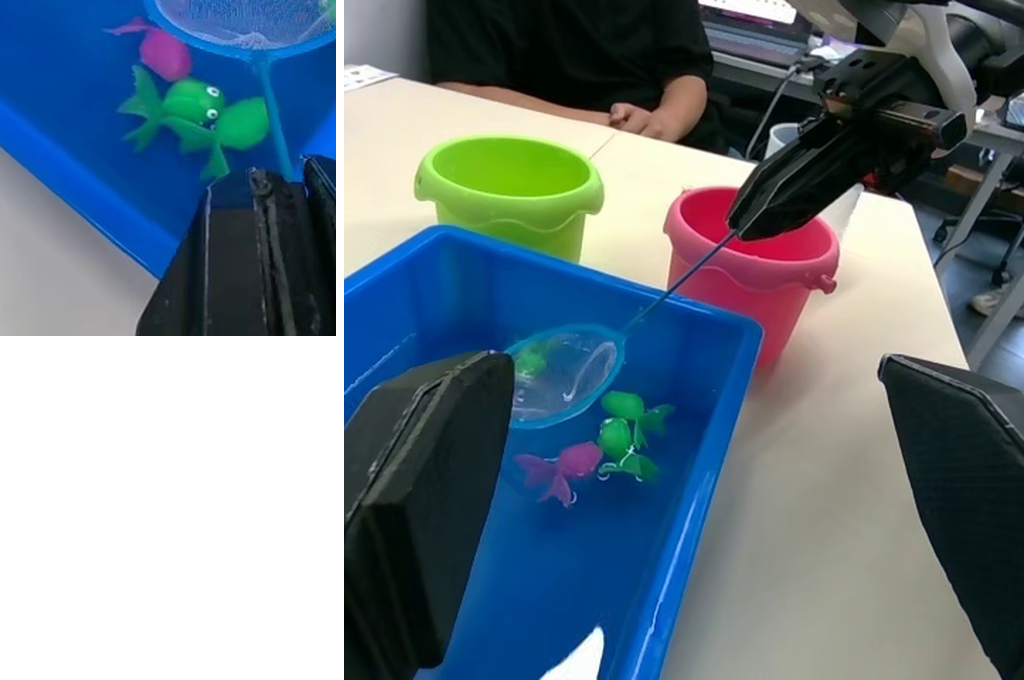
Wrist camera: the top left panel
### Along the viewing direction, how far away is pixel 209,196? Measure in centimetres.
7.5 centimetres

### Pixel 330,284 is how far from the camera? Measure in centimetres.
6.5 centimetres

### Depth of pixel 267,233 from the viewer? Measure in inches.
2.7 inches

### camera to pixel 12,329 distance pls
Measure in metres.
0.241 metres

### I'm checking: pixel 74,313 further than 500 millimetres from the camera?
no

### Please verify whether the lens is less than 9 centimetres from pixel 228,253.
yes

